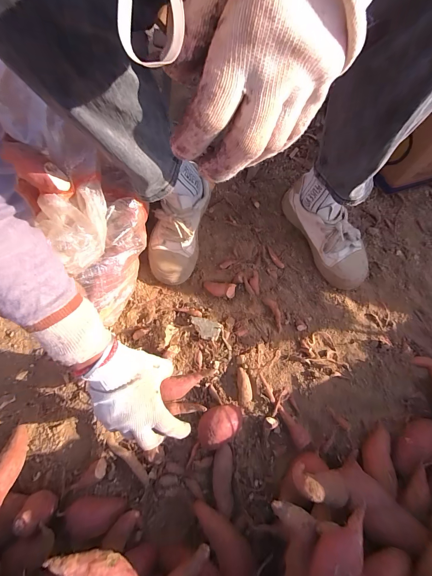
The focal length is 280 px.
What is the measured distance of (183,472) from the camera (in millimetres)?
449

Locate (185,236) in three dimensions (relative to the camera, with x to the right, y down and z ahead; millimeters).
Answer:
(-55, -93, 508)

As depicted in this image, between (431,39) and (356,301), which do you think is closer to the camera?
(431,39)

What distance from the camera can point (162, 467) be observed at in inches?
17.66

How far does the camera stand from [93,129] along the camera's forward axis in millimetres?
288

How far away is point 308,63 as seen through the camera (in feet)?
0.478

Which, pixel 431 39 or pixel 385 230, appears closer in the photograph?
pixel 431 39

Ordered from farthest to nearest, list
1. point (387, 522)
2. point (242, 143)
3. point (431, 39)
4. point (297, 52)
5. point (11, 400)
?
point (11, 400) > point (387, 522) > point (431, 39) > point (242, 143) > point (297, 52)

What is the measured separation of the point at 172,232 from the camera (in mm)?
516

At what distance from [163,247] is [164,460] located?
36.2cm

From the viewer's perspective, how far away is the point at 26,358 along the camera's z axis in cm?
50.7

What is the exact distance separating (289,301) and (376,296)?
6.75 inches

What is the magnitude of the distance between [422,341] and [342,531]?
0.366 metres

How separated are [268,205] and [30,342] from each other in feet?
1.723

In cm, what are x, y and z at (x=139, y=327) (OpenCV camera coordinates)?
(-14.3, 7.5, 53.4)

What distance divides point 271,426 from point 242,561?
168 millimetres

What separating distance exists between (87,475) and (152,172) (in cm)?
45.7

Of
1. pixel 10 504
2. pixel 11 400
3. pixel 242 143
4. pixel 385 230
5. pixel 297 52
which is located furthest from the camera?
pixel 385 230

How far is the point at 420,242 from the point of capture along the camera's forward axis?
0.585 m

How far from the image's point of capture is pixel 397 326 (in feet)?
1.764

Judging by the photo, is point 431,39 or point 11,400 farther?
point 11,400

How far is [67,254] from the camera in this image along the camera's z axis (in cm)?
33.0

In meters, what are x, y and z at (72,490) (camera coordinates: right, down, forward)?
(-0.225, 0.317, 0.445)
